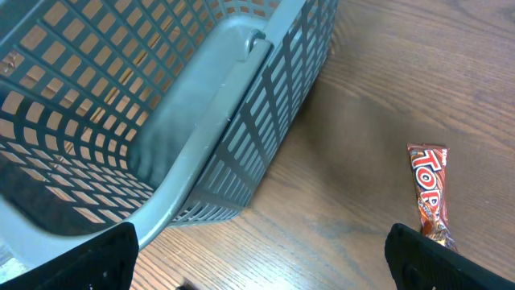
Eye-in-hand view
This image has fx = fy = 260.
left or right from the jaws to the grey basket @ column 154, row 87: left
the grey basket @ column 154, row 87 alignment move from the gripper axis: left 7.0 inches and down 1.3 inches
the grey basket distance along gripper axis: 14.5 inches
